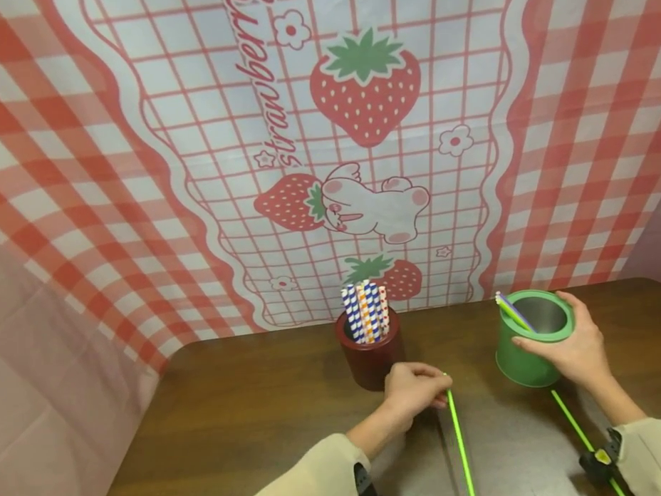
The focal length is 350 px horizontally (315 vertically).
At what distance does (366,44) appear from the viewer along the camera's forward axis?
0.354m

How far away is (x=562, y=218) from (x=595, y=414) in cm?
32.8

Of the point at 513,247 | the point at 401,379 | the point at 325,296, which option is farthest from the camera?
the point at 325,296

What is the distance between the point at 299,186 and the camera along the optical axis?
1.625ft

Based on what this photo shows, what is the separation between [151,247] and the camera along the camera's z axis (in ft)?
1.915

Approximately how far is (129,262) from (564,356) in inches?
26.38

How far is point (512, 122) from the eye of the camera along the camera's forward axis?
418 millimetres

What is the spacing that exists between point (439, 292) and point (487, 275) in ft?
0.323

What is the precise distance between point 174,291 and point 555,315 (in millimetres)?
637

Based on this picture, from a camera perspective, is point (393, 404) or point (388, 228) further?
point (388, 228)

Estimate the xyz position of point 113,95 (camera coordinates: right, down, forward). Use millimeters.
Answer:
(-239, -187, 406)

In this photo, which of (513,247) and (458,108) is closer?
(458,108)

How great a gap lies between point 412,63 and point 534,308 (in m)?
0.414

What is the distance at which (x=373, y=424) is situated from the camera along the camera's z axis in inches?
16.03

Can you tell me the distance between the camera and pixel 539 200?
513mm

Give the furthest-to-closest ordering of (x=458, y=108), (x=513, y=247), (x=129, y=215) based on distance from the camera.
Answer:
(x=513, y=247) → (x=129, y=215) → (x=458, y=108)

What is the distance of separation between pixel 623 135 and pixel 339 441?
1.896 feet

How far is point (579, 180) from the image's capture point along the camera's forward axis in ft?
1.610

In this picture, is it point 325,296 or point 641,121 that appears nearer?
point 641,121

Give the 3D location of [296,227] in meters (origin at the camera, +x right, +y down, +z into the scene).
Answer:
(-0.051, -0.035, 0.543)

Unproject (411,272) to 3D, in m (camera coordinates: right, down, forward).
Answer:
(0.147, 0.049, 0.618)

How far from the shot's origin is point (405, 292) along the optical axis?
660mm

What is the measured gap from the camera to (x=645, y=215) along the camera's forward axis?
0.539 metres
